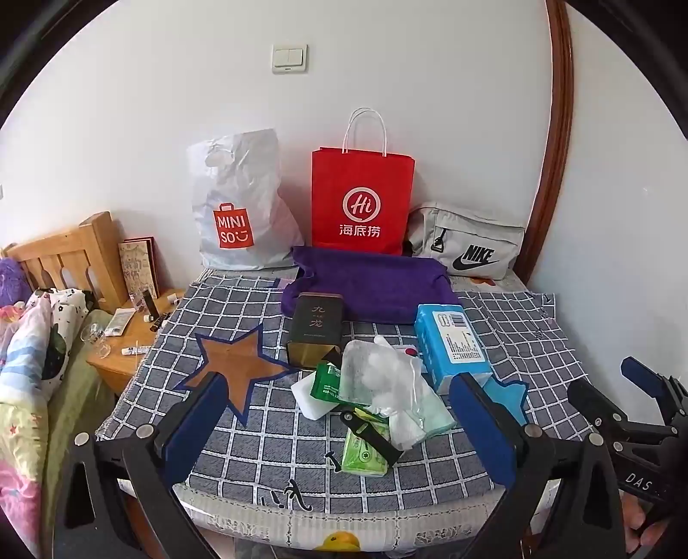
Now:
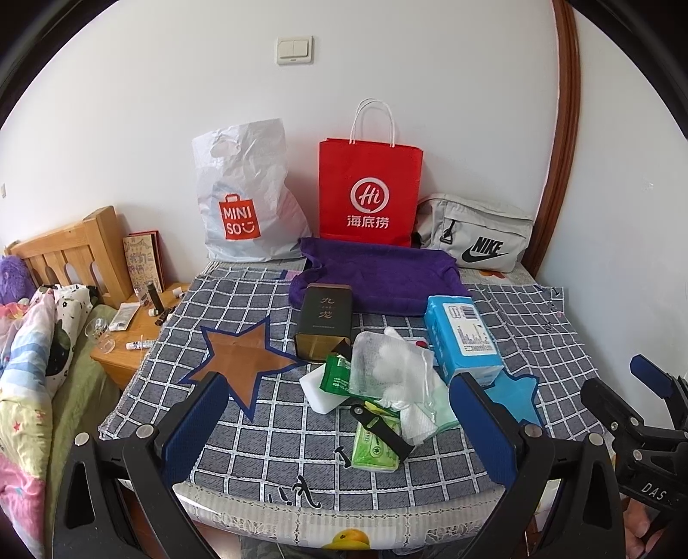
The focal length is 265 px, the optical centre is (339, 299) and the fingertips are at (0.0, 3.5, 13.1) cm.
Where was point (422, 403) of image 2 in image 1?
[410, 409]
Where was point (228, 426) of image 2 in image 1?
[221, 431]
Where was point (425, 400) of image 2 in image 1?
[413, 407]
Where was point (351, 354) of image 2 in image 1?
[341, 361]
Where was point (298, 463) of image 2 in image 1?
[290, 467]
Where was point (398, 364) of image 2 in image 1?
[387, 372]
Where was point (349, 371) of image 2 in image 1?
[339, 378]
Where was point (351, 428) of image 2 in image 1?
[341, 433]
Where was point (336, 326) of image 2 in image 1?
[327, 334]
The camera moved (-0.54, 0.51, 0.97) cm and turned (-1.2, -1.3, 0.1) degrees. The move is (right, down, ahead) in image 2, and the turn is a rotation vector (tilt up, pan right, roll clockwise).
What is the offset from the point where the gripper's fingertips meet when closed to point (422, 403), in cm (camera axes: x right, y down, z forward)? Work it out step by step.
Same point in image 1: (410, 409)
Lens distortion: small
With the camera's turn undone = (410, 409) rotated by (1.2, 1.3, -0.1) degrees = (416, 403)
Disparity in x = 416 - 422 = -6 px, too small to triangulate
Depth by eye ≈ 30.8 cm
Right of the camera ≈ 10.6 cm
Down from the camera ≈ 13.3 cm
Offset = (right, down, depth) - fingertips = (10.6, 13.3, 30.8) - (0.0, 3.5, 13.1) = (10.6, 9.8, 17.7) cm
Between the fingers? no
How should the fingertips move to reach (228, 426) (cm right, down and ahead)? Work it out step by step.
Same point in image 1: (221, 431)
Lens distortion: too large to triangulate
Depth by eye ≈ 29.8 cm
Right of the camera ≈ -14.7 cm
Down from the camera ≈ 16.8 cm
Offset = (right, down, depth) - fingertips = (-14.7, 16.8, 29.8) - (0.0, 3.5, 13.1) = (-14.7, 13.3, 16.7) cm
Between the fingers? no
